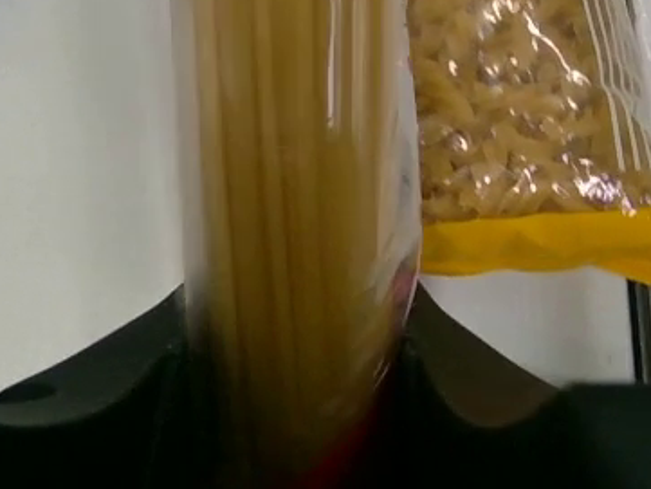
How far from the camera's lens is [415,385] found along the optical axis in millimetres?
86

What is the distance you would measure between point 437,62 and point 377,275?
0.527 ft

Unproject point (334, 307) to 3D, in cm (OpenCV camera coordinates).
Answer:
(0.1, 0.7, 8.6)

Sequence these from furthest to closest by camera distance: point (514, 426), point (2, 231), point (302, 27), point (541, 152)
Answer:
point (2, 231), point (541, 152), point (302, 27), point (514, 426)

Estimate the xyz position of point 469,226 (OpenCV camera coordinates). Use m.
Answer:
(0.047, -0.006, 0.229)

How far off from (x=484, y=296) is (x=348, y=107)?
0.708ft

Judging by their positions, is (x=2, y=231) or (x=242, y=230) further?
(x=2, y=231)

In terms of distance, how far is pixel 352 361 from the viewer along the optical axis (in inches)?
3.52

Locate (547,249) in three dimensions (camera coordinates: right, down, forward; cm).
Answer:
(7.4, 0.2, 23.5)

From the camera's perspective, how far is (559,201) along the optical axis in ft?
0.74

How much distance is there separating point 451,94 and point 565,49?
4.1 cm

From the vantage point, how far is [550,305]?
28.5 centimetres

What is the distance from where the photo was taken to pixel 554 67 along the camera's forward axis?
0.744 feet

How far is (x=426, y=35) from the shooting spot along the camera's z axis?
233 mm

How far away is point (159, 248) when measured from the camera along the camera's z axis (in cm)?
27.6

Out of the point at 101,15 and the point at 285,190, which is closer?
the point at 285,190

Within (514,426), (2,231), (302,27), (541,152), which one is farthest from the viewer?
(2,231)

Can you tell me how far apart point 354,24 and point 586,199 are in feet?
0.56

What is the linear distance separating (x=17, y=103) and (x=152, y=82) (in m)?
0.05

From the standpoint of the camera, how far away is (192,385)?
10.1cm

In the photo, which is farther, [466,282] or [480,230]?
[466,282]

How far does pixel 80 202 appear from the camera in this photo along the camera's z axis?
275mm

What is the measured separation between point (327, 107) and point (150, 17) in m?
0.23
